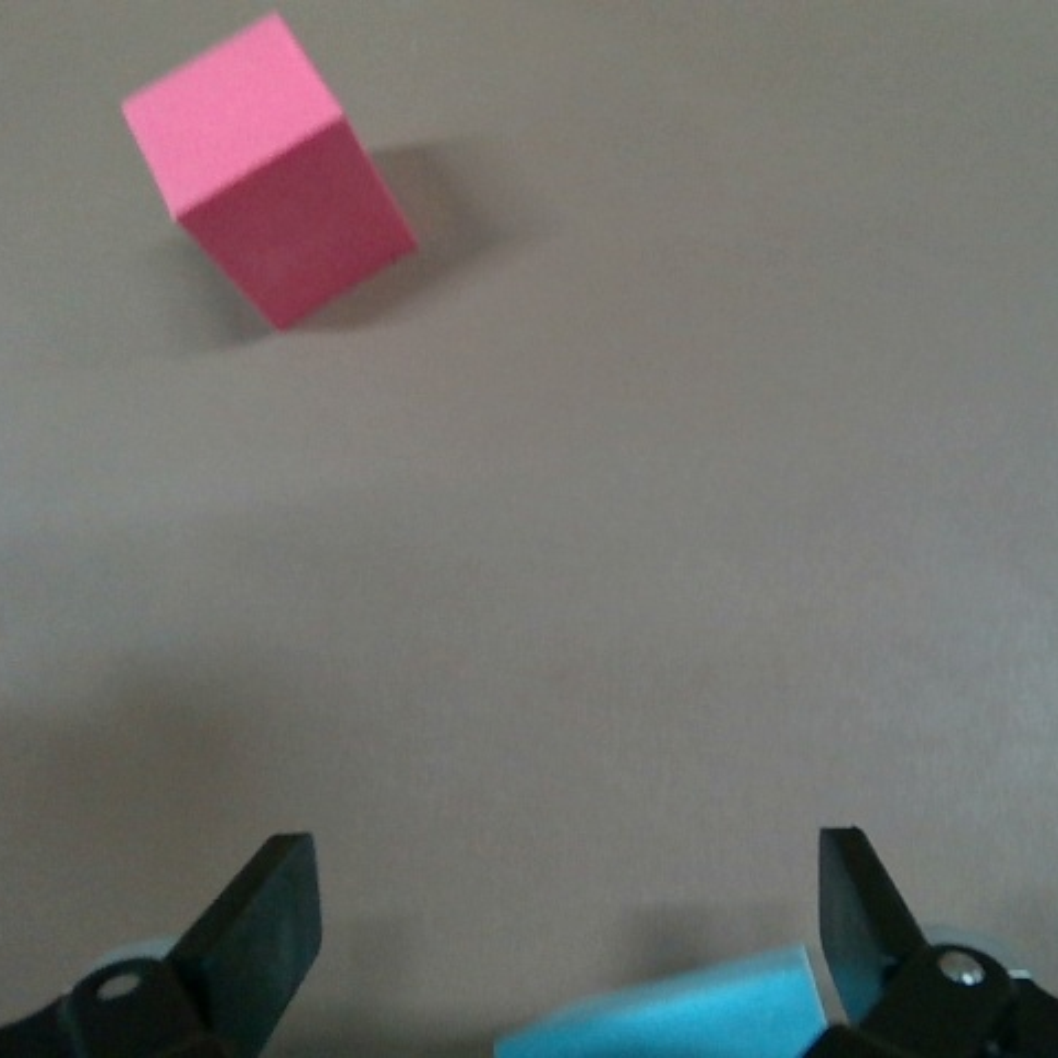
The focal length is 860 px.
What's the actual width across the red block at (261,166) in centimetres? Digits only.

5.7

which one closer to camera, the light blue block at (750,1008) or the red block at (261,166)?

light blue block

